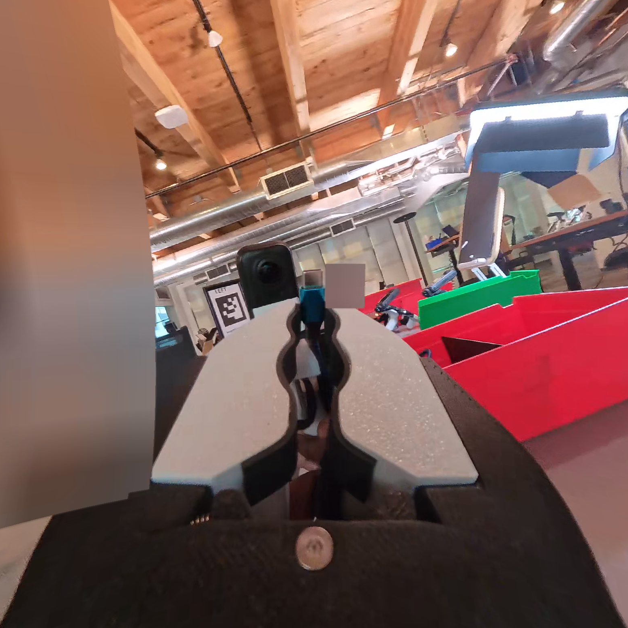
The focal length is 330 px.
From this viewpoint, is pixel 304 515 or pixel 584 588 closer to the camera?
pixel 584 588

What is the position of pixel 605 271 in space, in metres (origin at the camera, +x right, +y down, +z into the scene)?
(3.181, -0.443, 3.589)

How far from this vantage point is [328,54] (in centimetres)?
359.5

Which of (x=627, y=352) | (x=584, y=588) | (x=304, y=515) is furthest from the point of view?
(x=627, y=352)

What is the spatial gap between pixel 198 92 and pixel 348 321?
4.274m

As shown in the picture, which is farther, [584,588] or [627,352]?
[627,352]

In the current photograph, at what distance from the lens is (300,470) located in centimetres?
18.6

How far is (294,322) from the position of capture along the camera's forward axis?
4.71 inches

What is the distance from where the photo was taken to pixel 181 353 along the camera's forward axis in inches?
69.38

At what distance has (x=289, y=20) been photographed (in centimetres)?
261.1

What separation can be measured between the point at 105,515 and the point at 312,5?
398.3 cm

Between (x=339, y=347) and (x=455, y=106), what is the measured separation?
622.4 centimetres

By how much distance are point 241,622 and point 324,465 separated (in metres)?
0.134

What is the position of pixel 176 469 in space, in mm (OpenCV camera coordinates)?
(-27, 31, 64)

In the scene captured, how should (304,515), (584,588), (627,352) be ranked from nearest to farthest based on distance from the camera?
1. (584,588)
2. (304,515)
3. (627,352)

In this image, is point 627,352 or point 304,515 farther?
point 627,352

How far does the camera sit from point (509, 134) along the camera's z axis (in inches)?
27.56

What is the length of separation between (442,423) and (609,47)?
6.492 meters

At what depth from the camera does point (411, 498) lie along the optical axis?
2.41 inches

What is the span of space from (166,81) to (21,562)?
12.747 feet

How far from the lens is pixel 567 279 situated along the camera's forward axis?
2865 mm

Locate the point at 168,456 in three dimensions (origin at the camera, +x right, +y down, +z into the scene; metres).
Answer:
(-0.030, 0.030, 0.066)

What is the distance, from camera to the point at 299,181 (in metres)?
4.738
